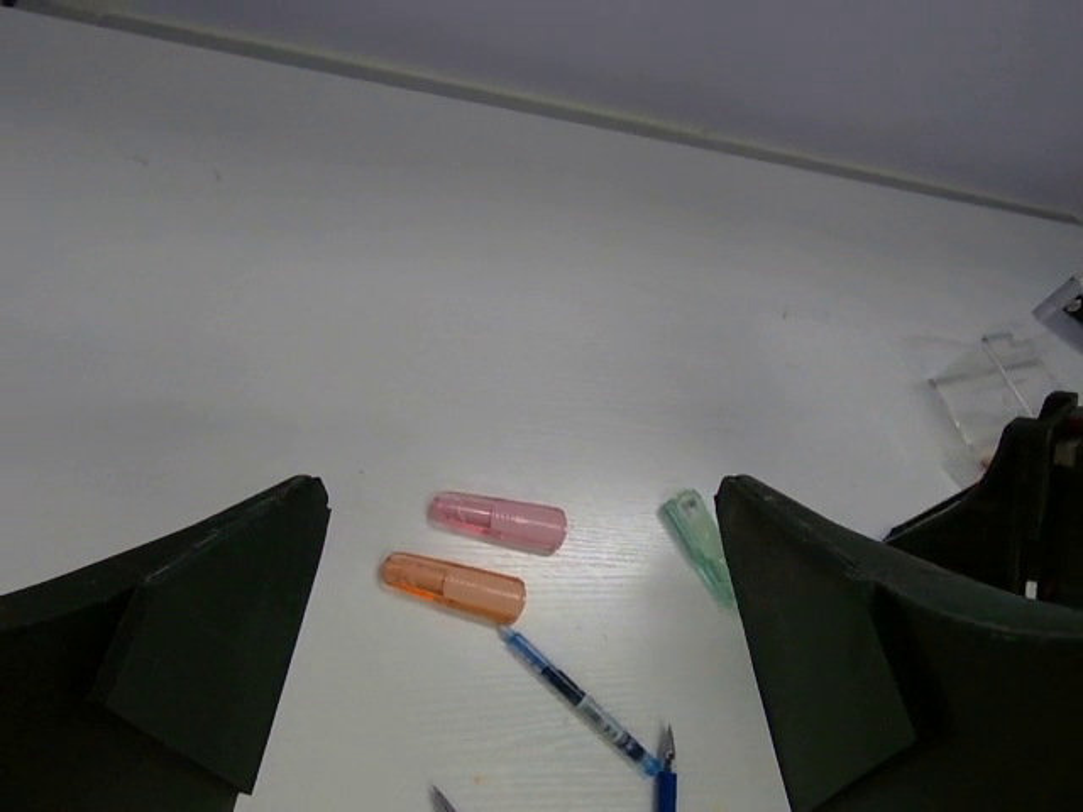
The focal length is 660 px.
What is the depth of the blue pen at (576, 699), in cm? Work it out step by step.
True size ≈ 11.9 cm
Endpoints: (498, 628), (657, 772)
Size in the image = √((657 − 498)² + (772 − 628)²) = 215 px
Distance from the camera = focal length × true size ÷ size in the image = 660 × 11.9 ÷ 215 = 36.5 cm
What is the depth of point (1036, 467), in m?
0.271
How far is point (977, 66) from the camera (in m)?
0.620
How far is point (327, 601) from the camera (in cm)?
36.6
